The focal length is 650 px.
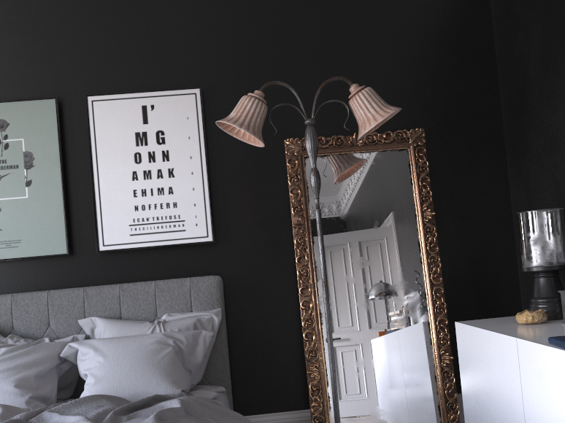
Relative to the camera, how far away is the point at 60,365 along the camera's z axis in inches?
152

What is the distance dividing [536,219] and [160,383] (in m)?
2.30

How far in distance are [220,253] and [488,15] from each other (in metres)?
2.56

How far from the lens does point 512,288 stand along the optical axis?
451cm

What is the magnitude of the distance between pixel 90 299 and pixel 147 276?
41cm

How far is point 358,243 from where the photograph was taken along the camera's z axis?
4398 millimetres

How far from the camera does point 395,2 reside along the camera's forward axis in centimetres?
465

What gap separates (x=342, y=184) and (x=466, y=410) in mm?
1665

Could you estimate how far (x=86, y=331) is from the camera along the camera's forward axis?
4125mm

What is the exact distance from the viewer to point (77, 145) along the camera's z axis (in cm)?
445

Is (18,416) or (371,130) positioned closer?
(18,416)

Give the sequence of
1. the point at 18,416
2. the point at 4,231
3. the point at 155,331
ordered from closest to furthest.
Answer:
the point at 18,416, the point at 155,331, the point at 4,231

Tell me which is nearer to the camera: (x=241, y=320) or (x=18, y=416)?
(x=18, y=416)

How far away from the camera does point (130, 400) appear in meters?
3.52

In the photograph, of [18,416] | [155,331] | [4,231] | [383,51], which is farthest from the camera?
[383,51]

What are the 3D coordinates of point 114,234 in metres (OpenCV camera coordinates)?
(-1.13, 0.16, 4.36)

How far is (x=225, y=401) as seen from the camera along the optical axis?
3.87 metres

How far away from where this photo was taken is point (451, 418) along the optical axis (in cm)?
420

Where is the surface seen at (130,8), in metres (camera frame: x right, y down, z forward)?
(-1.05, -1.40, 4.55)

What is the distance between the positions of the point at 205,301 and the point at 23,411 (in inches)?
53.9

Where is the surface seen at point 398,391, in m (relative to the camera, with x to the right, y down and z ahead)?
(0.77, 1.19, 4.24)

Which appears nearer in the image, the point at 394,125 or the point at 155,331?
the point at 155,331

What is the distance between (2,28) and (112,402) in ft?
9.00
